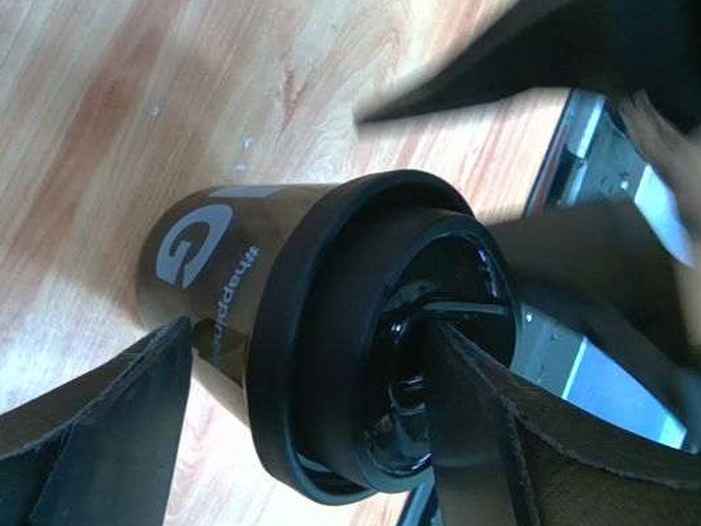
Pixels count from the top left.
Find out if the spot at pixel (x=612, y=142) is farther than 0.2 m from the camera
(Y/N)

Y.

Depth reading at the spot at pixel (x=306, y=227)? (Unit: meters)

0.130 m.

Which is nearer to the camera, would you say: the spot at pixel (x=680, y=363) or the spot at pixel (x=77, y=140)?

The spot at pixel (x=680, y=363).

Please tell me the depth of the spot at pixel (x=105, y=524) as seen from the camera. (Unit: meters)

0.083 m.

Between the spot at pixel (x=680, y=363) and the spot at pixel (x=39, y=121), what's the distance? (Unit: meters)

0.178 m.

